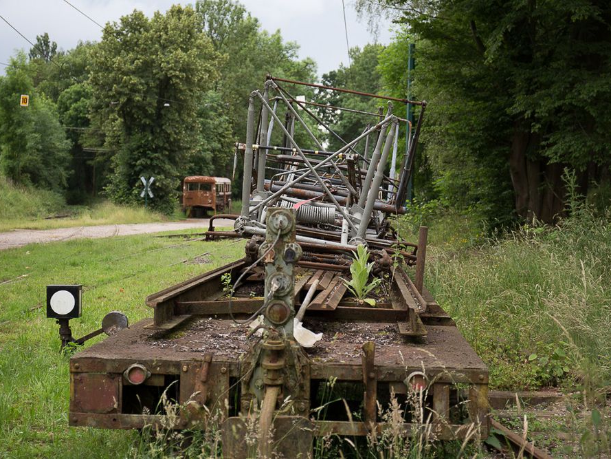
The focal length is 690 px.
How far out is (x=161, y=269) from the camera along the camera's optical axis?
44.1 feet

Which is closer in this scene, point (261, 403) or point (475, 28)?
point (261, 403)

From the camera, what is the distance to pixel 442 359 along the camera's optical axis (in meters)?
3.69

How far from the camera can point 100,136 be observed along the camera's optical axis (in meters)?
56.4

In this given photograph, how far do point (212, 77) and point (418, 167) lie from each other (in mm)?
23004

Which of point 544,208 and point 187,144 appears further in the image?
point 187,144

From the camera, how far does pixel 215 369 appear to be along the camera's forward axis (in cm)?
354

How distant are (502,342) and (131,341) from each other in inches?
146

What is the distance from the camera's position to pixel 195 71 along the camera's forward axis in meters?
42.8

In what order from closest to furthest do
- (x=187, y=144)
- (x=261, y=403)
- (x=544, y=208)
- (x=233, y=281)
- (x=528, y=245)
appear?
1. (x=261, y=403)
2. (x=233, y=281)
3. (x=528, y=245)
4. (x=544, y=208)
5. (x=187, y=144)

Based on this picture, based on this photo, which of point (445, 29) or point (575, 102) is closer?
point (575, 102)

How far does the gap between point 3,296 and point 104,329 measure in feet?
17.6

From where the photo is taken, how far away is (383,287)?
235 inches

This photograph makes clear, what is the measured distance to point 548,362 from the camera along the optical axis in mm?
5926

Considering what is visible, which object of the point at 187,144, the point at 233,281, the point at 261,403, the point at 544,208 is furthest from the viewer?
the point at 187,144

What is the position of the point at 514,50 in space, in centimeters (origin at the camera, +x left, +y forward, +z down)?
(-368, 1220, -315)

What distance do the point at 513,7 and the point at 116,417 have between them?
10353 millimetres

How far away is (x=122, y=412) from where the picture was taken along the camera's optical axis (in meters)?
3.68

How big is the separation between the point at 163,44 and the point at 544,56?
3442cm

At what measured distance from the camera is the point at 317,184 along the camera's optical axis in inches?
340

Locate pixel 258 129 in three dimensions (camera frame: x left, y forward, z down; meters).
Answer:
(0.55, 7.90, -1.14)

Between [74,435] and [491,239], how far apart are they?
10.2 m

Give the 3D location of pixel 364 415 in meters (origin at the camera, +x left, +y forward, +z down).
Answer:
(-0.30, 3.49, 0.94)
